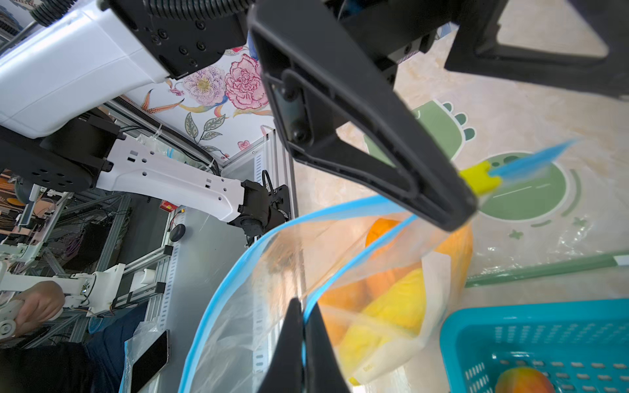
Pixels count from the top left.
Q: the depth at point [554, 27]? Use cm.
A: 36.8cm
Q: the depth at point [459, 146]? Use cm.
A: 37.9cm
Q: the depth at point [282, 121]? Use cm.
A: 8.9cm
Q: the depth at point [185, 223]? Use cm.
A: 78.2cm
Q: the depth at point [535, 339]? Use cm.
A: 22.6cm
Q: the depth at point [152, 274]? Use cm.
A: 74.4cm
Q: camera to point [230, 113] distance pls
Use cm.
A: 64.1cm
